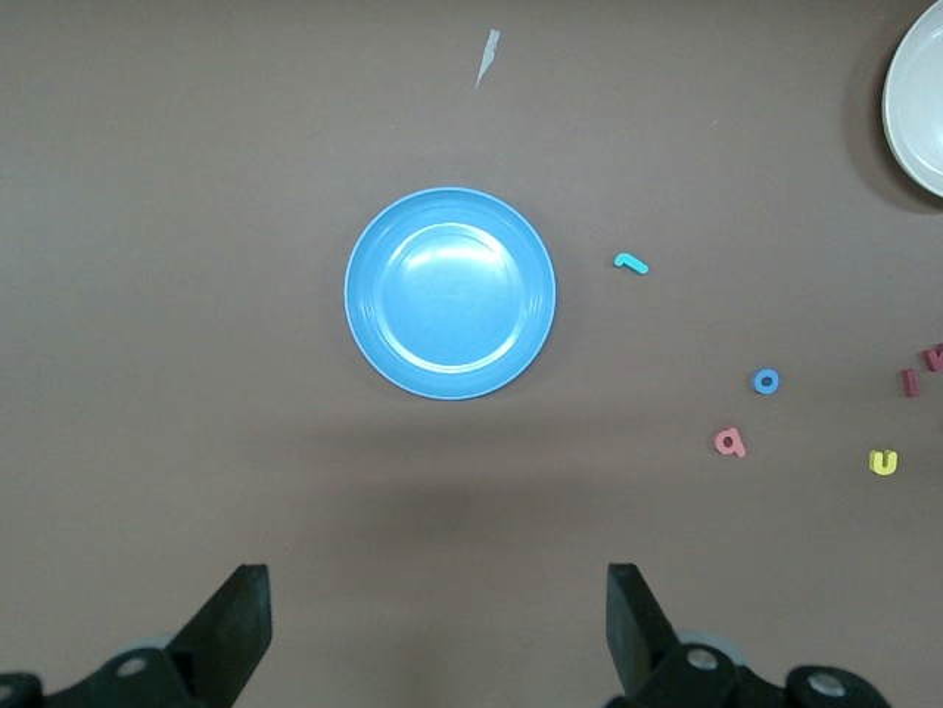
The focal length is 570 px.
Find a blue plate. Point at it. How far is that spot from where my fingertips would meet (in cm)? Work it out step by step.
Where the fingertips would meet: pixel (440, 576), depth ≈ 16.4 cm
Blue plate: pixel (450, 286), depth ≈ 54.9 cm
Forward = object depth - fingertip depth = 54.9 - 16.4 = 38.5 cm
Right of the fingertips ≈ -1.5 cm
Down from the fingertips ≈ -13.3 cm
Straight-line distance = √(forward² + right² + down²) = √(38.5² + (-1.5)² + (-13.3)²) = 40.8 cm
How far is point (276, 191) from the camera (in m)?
0.54
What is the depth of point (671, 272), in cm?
55.5
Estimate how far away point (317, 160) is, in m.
0.54
